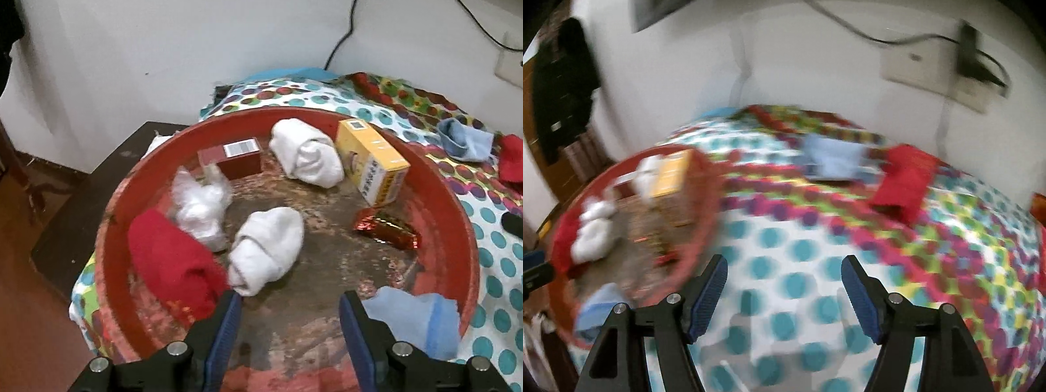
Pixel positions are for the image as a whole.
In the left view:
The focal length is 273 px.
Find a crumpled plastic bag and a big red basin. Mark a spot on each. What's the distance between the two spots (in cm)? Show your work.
Crumpled plastic bag: pixel (201, 205), depth ~ 21.7 cm
Big red basin: pixel (463, 223), depth ~ 20.8 cm
Difference in the image plane ~ 22.9 cm
Depth difference = 21.7 - 20.8 = 0.9 cm
Total distance = sqrt(difference in the image plane**2 + depth difference**2) = sqrt(22.9**2 + 0.9**2) = 22.9 cm
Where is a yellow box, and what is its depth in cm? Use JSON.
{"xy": [374, 166], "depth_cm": 24.1}
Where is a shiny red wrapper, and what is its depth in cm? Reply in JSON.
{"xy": [387, 230], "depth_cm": 22.9}
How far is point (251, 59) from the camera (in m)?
0.459
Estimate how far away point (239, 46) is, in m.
0.442
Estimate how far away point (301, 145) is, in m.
0.256
